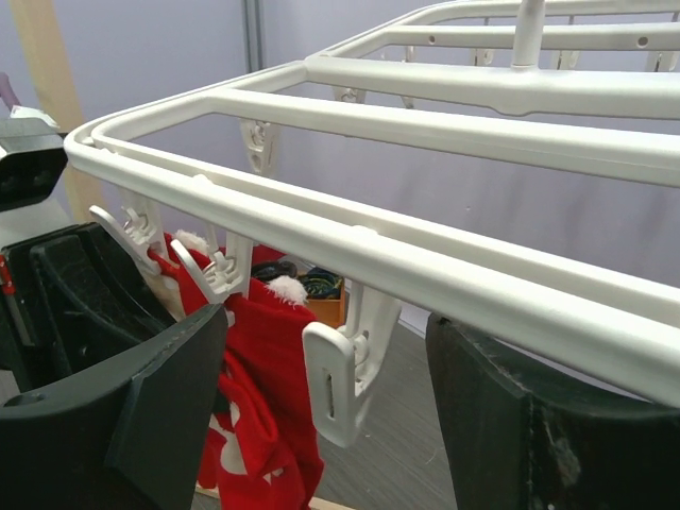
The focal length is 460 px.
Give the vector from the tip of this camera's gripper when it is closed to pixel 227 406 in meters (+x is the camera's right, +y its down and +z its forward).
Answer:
(-0.051, 0.056, 0.080)

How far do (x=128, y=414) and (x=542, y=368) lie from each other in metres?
0.079

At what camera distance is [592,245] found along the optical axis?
54.9 cm

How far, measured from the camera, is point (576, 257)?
0.566 meters

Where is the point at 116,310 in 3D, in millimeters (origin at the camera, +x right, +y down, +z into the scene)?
(-115, 29, 233)

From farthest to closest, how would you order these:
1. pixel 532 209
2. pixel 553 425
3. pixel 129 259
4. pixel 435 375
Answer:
pixel 532 209 → pixel 129 259 → pixel 435 375 → pixel 553 425

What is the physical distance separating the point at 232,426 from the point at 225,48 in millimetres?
780

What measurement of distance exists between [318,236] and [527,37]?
17.4cm

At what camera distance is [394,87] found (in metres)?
0.273

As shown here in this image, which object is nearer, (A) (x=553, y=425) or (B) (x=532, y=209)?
(A) (x=553, y=425)

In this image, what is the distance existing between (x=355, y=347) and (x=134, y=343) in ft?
0.446

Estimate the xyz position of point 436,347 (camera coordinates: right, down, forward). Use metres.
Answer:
(0.029, 0.028, 0.137)

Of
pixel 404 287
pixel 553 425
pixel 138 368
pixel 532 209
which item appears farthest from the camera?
pixel 532 209

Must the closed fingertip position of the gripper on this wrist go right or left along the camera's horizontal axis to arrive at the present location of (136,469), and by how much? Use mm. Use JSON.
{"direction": "left", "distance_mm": 31}

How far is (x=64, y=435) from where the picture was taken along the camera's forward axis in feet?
0.196

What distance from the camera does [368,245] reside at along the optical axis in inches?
4.73

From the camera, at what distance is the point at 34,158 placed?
0.704 feet

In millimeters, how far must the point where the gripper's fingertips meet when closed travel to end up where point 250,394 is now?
91

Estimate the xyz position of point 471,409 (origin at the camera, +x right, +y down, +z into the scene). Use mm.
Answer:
(29, 35, 103)

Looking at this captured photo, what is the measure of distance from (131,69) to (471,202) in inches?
22.85

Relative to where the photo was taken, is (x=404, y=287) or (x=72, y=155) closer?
(x=404, y=287)

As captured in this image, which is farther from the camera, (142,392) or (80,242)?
(80,242)

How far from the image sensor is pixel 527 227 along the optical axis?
1.980 feet

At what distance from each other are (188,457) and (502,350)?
0.260 ft

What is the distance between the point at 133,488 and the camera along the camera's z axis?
0.265ft

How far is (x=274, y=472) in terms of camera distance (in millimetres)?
234

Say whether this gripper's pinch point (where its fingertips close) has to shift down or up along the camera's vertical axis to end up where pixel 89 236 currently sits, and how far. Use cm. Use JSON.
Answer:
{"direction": "up", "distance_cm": 3.0}
